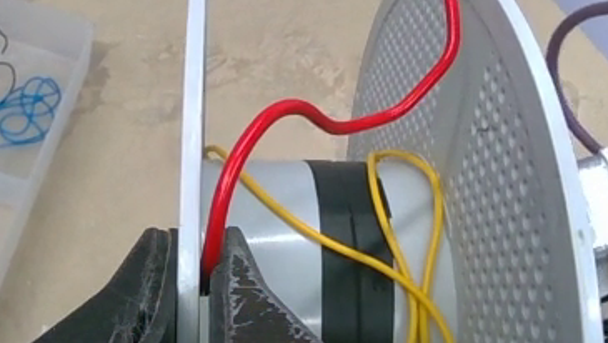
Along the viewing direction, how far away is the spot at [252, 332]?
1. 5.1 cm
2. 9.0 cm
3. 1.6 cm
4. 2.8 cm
2. 9.0 cm

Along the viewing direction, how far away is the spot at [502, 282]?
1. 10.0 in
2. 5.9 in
2. 5.9 in

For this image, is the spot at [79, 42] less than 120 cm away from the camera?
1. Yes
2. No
1. Yes

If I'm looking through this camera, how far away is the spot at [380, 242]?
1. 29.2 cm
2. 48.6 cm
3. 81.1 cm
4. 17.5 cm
4. 17.5 cm

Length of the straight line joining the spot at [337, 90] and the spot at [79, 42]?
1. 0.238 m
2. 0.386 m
1. 0.238 m

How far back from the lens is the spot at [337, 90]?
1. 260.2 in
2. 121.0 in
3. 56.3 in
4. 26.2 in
4. 26.2 in

